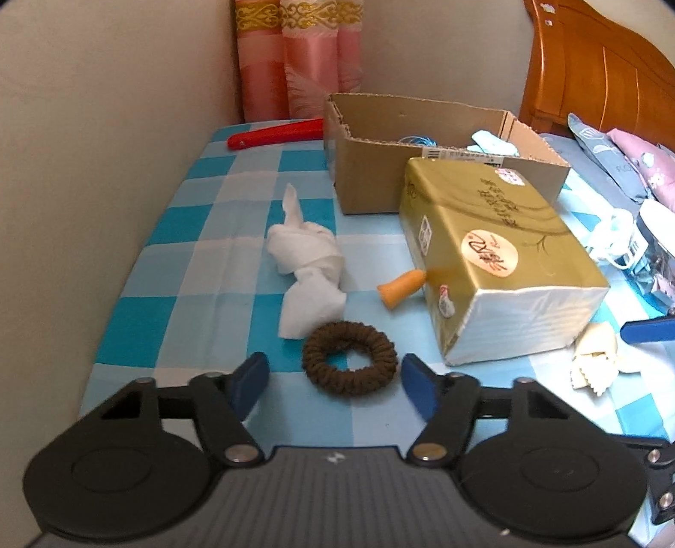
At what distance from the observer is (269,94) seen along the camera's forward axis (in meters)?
0.525

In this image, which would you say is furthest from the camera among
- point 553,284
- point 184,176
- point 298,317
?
point 184,176

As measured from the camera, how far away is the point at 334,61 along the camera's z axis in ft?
1.473

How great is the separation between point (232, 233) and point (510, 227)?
0.200 metres

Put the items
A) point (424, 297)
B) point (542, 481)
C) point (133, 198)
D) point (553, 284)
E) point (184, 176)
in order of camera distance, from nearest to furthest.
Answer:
point (542, 481), point (553, 284), point (424, 297), point (133, 198), point (184, 176)

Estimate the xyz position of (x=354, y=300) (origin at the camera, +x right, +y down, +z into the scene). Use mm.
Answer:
(10, 16, 197)

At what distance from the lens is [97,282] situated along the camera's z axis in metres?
0.171

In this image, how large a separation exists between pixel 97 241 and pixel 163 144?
5.57 inches

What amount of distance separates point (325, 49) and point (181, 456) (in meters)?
0.544

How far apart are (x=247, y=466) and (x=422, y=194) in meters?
0.177

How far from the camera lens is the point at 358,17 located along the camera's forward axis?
46.0 cm

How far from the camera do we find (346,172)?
232 millimetres

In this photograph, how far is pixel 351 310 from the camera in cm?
19.1

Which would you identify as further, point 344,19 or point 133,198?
point 344,19

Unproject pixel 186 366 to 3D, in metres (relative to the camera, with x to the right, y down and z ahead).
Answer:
(-0.085, 0.051, 0.160)

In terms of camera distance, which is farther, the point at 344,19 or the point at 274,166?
the point at 344,19

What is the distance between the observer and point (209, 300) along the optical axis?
7.67 inches

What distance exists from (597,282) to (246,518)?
18.3 centimetres

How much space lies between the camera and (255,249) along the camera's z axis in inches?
9.06

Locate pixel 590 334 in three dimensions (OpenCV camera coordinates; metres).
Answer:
(0.165, 0.038, 0.156)

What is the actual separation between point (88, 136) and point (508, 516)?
10.26 inches

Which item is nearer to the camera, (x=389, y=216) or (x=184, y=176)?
(x=389, y=216)

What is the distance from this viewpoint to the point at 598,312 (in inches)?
7.44
